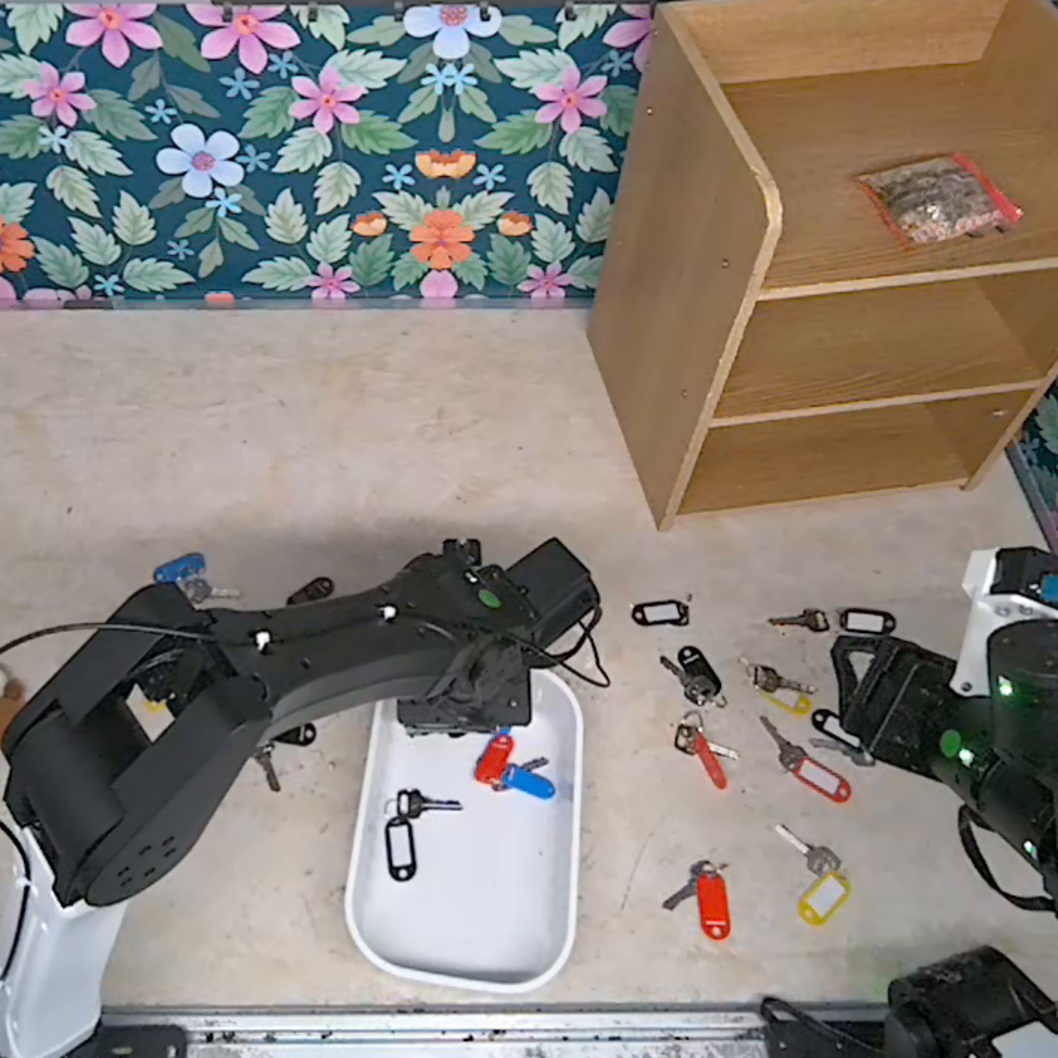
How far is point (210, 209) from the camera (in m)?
1.173
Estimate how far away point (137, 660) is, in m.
0.515
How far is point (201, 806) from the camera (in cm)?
50.6
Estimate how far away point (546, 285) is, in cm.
124.7
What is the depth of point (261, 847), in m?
0.862
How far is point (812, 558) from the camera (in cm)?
102.9
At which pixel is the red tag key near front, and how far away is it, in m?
(707, 875), 0.843 m
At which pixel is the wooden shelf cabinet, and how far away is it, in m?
(756, 324), 0.823 m
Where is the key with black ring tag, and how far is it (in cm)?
(699, 683), 93.8 cm
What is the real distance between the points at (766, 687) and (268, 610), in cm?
55.4
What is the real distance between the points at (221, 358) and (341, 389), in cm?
14.0
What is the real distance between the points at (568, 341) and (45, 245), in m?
0.587
